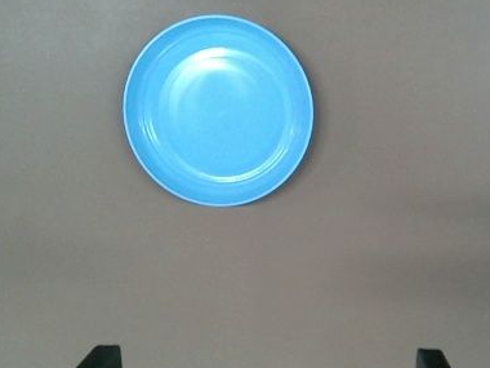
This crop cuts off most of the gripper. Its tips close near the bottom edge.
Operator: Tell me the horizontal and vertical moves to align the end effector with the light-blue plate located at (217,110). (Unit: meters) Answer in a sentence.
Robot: Translate 0.081m to the left and 0.087m up.
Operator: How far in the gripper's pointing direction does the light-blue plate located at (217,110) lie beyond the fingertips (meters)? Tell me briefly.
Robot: Looks like 0.386m.
